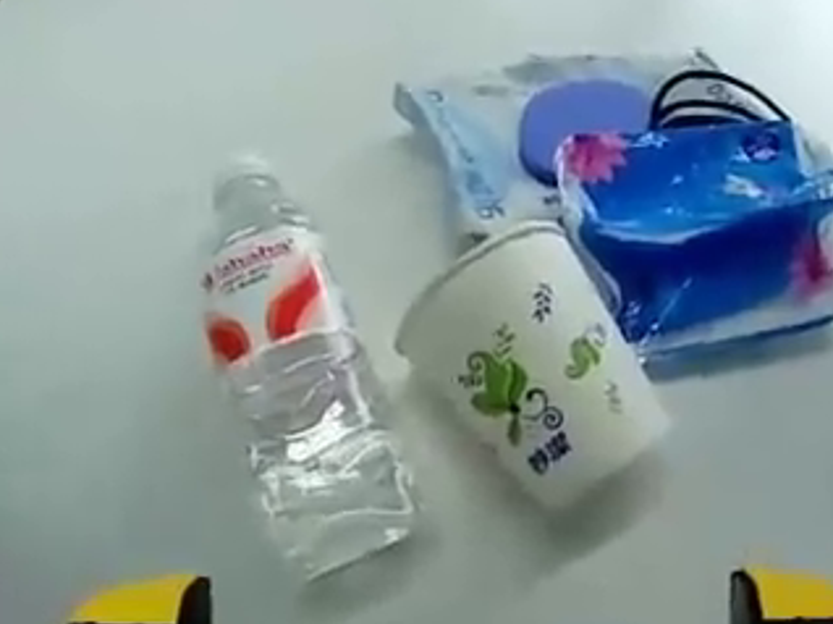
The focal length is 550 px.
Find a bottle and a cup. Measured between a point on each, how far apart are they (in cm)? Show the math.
Bottle: at (333, 486), depth ~ 17.2 cm
Cup: at (514, 336), depth ~ 17.0 cm
Offset in the image plane ~ 7.6 cm
Depth offset = 17.2 - 17.0 = 0.2 cm
Straight-line distance = sqrt(offset in the image plane**2 + depth offset**2) = sqrt(7.6**2 + 0.2**2) = 7.6 cm
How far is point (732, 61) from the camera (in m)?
0.363
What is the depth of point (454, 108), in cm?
28.0
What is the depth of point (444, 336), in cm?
18.0
